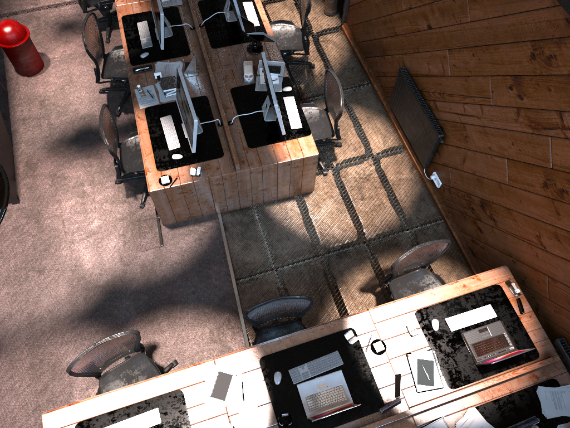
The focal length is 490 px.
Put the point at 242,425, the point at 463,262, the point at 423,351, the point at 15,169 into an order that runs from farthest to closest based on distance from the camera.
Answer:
the point at 15,169
the point at 463,262
the point at 423,351
the point at 242,425

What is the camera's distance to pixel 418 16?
504 cm

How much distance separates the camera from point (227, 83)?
215 inches

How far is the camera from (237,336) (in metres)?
4.88

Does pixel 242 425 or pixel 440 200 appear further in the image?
pixel 440 200

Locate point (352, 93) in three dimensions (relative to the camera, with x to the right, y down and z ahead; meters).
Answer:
(0.88, -1.56, 6.42)

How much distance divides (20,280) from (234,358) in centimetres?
260

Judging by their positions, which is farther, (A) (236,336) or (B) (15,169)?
(B) (15,169)

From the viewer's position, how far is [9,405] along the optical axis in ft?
14.8

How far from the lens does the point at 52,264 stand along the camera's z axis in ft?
17.1

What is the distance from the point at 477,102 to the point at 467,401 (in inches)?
101

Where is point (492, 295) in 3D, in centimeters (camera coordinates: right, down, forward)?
(183, 72, 435)

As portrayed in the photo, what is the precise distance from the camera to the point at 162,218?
17.3 feet

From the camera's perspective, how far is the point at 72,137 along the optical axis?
5.98m

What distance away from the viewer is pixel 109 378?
4224 millimetres

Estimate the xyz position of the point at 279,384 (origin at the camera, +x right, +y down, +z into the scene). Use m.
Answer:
(-0.05, 1.36, 3.96)

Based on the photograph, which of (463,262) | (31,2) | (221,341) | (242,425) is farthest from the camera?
(31,2)

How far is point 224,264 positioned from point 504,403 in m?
2.88

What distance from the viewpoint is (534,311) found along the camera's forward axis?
4483 mm

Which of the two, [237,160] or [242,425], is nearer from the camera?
[242,425]

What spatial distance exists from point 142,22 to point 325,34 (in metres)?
2.52

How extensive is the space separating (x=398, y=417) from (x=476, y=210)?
2239 millimetres

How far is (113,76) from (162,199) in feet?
6.18
